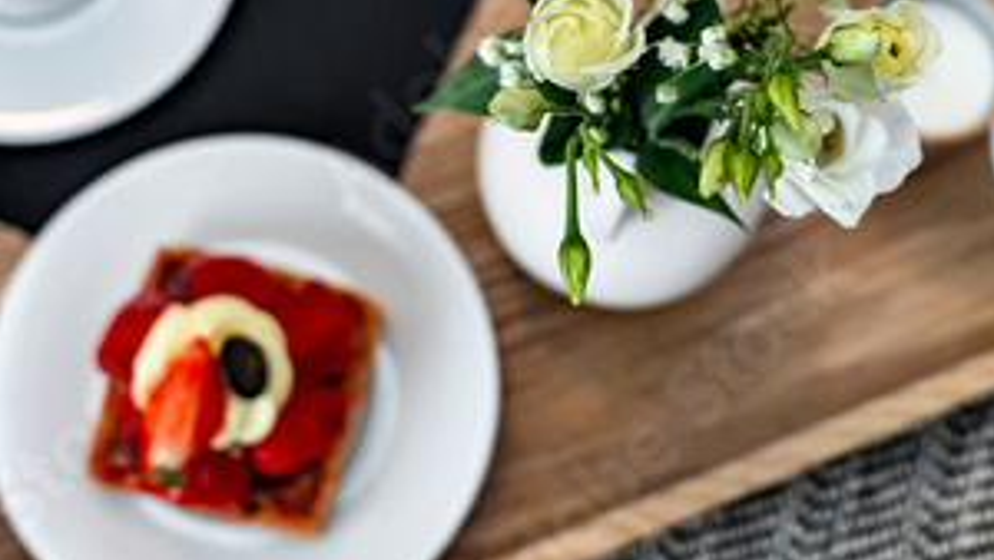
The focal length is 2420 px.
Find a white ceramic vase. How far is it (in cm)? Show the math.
Location: (604, 226)
Endpoints: (482, 187), (723, 270)
Apparent size = sqrt((723 - 482)^2 + (270 - 187)^2) = 255 px
Real size: about 8.2 cm
Depth = focal length * real size / apparent size = 2420 * 8.2 / 255 = 77.8 cm
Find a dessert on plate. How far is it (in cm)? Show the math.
Location: (233, 389)
Endpoints: (97, 425), (372, 352)
Apparent size = sqrt((372 - 97)^2 + (425 - 352)^2) = 285 px
Real size: about 9.2 cm
Depth = focal length * real size / apparent size = 2420 * 9.2 / 285 = 78.1 cm
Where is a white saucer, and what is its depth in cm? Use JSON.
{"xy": [61, 48], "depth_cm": 83.9}
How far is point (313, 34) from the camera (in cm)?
85.8
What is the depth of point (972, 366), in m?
0.825
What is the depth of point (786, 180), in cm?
60.8
